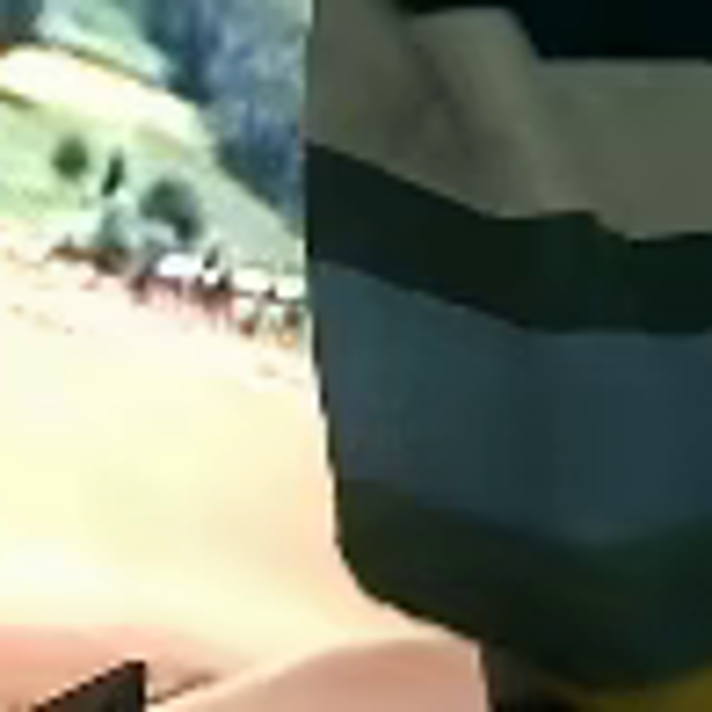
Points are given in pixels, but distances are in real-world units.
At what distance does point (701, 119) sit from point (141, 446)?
0.085 metres

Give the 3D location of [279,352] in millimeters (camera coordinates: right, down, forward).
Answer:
(-10, 0, 240)

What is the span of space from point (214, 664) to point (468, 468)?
4.9 cm

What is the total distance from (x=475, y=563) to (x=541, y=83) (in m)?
0.063

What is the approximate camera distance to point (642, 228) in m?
0.216

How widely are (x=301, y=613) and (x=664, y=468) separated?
0.060 m

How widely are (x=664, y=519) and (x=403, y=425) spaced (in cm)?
3.5

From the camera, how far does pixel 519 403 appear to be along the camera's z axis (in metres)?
0.213

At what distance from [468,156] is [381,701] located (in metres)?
0.089

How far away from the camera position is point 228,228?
0.769ft

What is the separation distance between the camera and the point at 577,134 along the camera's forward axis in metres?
0.209

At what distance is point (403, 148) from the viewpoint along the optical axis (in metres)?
0.210

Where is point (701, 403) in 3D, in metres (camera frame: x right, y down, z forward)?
(0.044, 0.006, 0.218)

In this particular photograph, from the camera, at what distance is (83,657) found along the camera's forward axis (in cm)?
23.5

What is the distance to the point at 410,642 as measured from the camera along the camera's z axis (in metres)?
0.253

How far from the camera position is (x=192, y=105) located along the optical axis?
0.230 m

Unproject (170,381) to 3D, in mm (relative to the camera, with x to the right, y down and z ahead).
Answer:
(-25, 3, 234)

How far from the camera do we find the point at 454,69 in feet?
0.660
